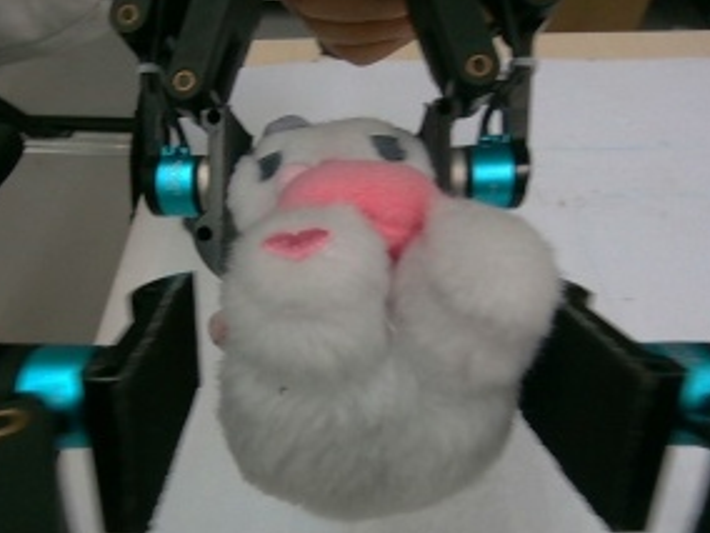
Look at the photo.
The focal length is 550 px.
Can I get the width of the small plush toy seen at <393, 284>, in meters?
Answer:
Roughly 0.040 m.
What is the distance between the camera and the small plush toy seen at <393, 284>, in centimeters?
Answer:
Looks like 7.0 cm.
